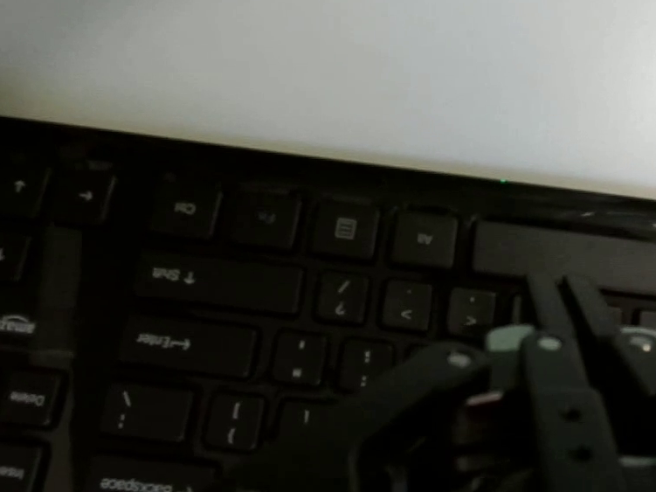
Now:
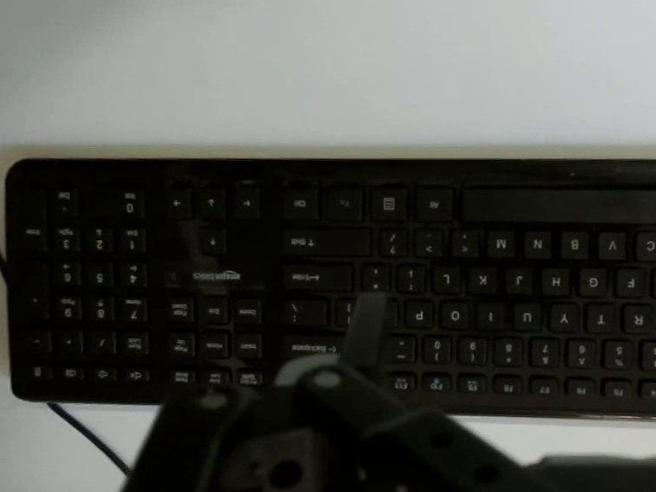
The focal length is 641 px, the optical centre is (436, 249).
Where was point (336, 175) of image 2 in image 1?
[261, 174]
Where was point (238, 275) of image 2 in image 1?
[30, 326]
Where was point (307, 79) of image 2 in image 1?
[243, 37]
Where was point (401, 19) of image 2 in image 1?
out of view
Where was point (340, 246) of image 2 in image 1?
[243, 290]
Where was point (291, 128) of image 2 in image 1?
[199, 105]
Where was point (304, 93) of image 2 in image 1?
[232, 57]
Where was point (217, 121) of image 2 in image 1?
[75, 78]
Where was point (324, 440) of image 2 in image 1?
on the gripper
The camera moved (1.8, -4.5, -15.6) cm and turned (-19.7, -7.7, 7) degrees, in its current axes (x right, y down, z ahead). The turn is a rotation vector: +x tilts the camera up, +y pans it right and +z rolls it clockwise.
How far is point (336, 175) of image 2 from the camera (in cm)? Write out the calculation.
Same point in image 1: (261, 174)
Lens distortion: small
With the camera's turn undone = (261, 174) rotated by (19.7, 7.7, -7) degrees = (316, -43)
Disparity in y = -43 - 175 = -218 px
Pixels from centre = -43 - 249 = -292 px
Depth = (focal length * move down - pixels from centre * move ahead) / disparity = (641 * (-4.5) - (-292) * (-15.6)) / (-218) = (-2884.5 - 4555.2) / (-218) = -7439.7 / (-218) = 34.1 cm
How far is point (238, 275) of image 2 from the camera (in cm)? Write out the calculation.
Same point in image 1: (30, 326)
Lens distortion: small
With the camera's turn undone = (30, 326) rotated by (19.7, 7.7, -7) degrees = (139, 147)
Disparity in y = 147 - 275 = -128 px
Pixels from centre = 147 - 249 = -102 px
Depth = (focal length * move down - pixels from centre * move ahead) / disparity = (641 * (-4.5) - (-102) * (-15.6)) / (-128) = (-2884.5 - 1591.2) / (-128) = -4475.7 / (-128) = 35.0 cm
